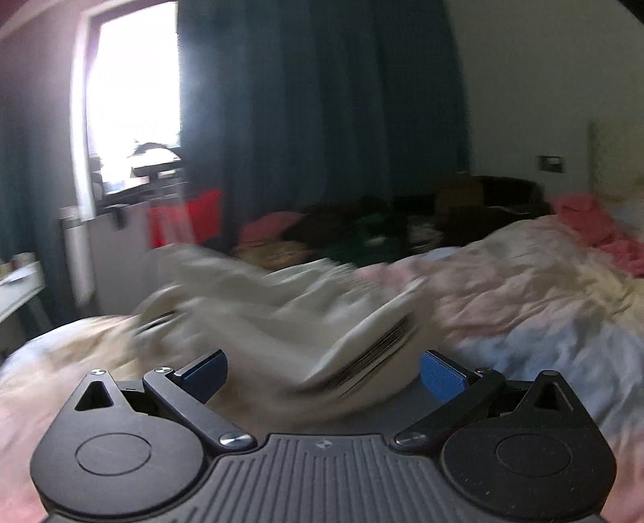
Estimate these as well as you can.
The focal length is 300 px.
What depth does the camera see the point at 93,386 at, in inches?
~2.8 inches

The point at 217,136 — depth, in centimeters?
~135.6 centimeters

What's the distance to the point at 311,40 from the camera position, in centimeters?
~130.6 centimeters

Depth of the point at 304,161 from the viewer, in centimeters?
~153.8 centimeters

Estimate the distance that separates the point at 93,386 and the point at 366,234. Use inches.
~49.4 inches

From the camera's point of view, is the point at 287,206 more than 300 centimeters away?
nope

